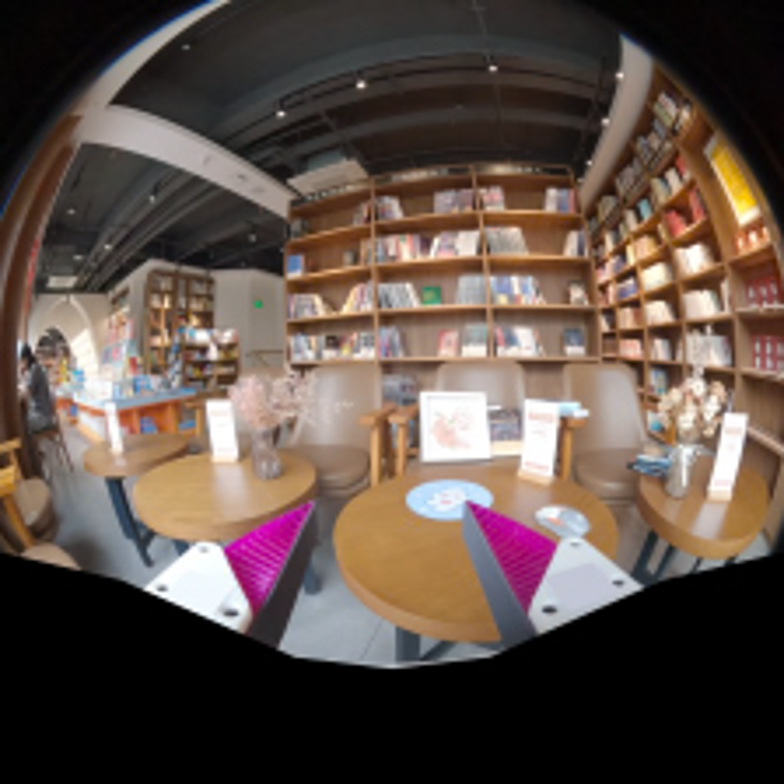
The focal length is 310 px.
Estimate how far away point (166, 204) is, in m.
2.56
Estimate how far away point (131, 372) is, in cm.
238.4
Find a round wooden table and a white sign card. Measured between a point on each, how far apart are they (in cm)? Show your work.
Round wooden table: pixel (379, 568), depth ~ 43.6 cm
White sign card: pixel (456, 425), depth ~ 124.9 cm
Difference in the image plane ~ 32.4 cm
Depth difference = 124.9 - 43.6 = 81.3 cm
Total distance = sqrt(difference in the image plane**2 + depth difference**2) = sqrt(32.4**2 + 81.3**2) = 87.5 cm
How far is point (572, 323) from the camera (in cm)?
215.6
